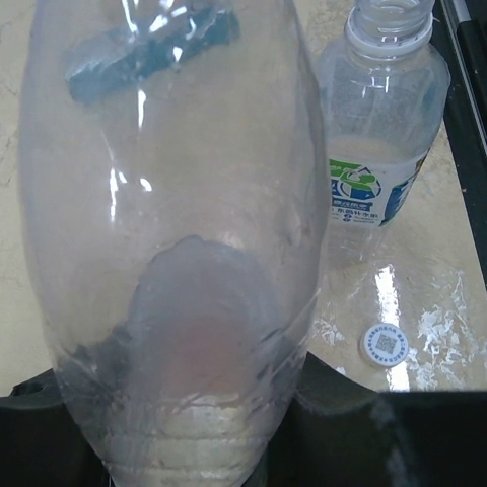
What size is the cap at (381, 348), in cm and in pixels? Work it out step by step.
Physical span ~ 3.1 cm
Opposite edges: (369, 361), (400, 330)
Span in the image = sqrt((400 - 369)**2 + (361 - 330)**2) = 44 px
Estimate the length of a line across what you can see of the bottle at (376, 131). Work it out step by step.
Physical span ~ 4.8 cm
Opposite edges: (325, 135), (439, 127)
Span in the image = sqrt((439 - 325)**2 + (135 - 127)**2) = 114 px
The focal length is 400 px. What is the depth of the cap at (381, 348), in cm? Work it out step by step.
Depth = focal length * physical span / span in the image = 400 * 3.1 / 44 = 28.2 cm
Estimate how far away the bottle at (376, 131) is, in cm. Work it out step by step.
Depth = focal length * physical span / span in the image = 400 * 4.8 / 114 = 16.8 cm
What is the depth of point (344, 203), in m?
0.219
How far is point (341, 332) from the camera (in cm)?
28.5
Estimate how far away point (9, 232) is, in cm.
36.6
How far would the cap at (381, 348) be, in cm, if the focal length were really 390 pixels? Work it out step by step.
Depth = focal length * physical span / span in the image = 390 * 3.1 / 44 = 27.5 cm
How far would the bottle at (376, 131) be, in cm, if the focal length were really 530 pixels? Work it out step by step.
Depth = focal length * physical span / span in the image = 530 * 4.8 / 114 = 22.3 cm
